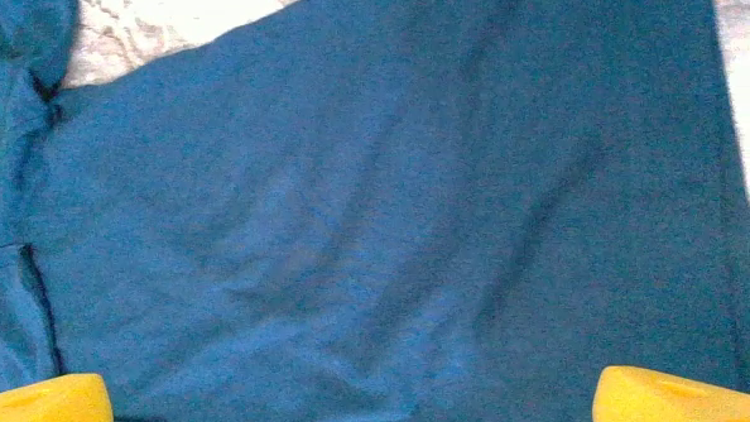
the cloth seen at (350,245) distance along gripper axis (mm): 128
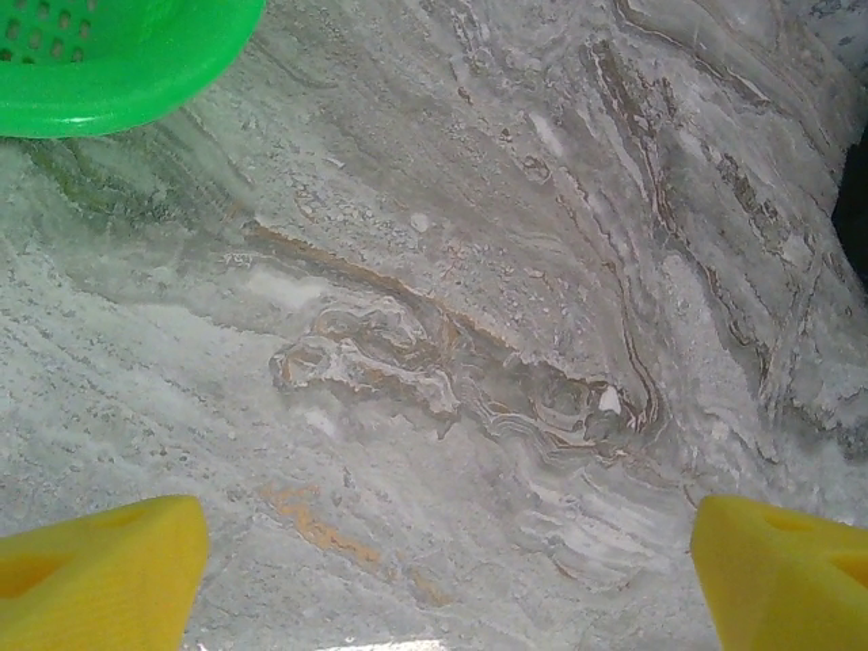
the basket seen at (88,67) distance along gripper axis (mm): 73
